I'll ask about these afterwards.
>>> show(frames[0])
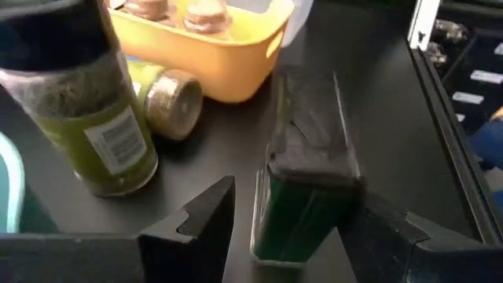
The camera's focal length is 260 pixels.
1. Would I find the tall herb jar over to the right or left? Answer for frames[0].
Left
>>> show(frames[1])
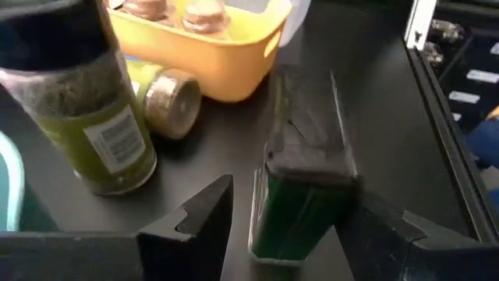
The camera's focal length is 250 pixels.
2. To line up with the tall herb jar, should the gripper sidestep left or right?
Left
